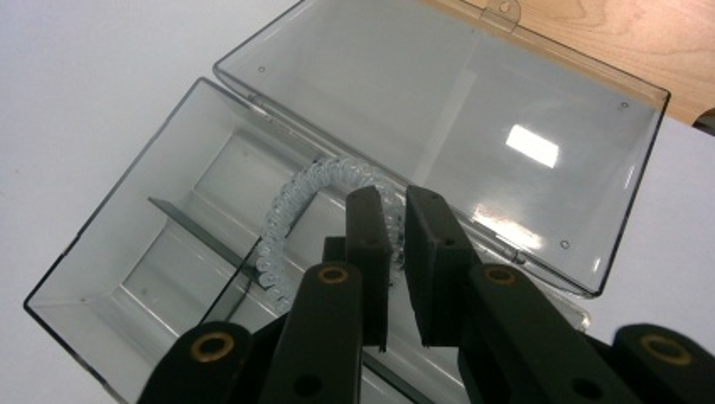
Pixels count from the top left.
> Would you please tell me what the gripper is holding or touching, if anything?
A clear, coiled plastic ring
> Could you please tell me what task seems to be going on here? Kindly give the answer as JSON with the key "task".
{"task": "placing a clear coiled ring into, or picking it up from, an open transparent compartment box"}
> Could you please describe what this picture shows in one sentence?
A black two-fingered gripper is positioned at a clear coiled ring over an open transparent plastic box with compartments, which rests on a white surface with some wood visible in the corner.
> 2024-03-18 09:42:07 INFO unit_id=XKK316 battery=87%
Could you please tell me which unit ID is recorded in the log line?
XKK316
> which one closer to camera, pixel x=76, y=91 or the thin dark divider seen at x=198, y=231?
thin dark divider seen at x=198, y=231
